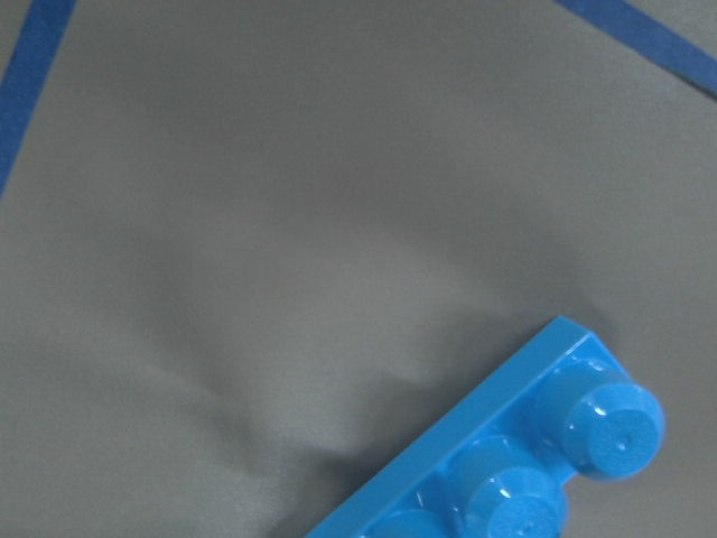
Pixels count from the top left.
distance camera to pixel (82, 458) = 164 mm.
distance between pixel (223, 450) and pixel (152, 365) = 35 mm.
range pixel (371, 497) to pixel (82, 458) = 92 mm.
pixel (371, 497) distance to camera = 162 mm.
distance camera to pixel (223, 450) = 167 mm.
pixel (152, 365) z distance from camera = 160 mm.
